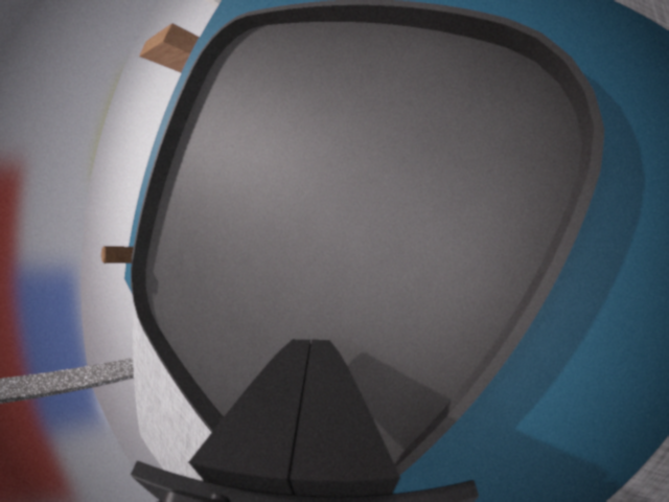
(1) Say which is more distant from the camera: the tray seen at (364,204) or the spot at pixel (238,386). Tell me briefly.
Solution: Looks like the spot at pixel (238,386).
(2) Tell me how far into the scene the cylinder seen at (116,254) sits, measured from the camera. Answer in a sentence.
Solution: It's about 0.211m away.
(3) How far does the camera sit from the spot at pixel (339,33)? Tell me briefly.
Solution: Around 0.121m.
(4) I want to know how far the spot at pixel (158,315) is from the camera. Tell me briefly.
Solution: 0.213m or so.
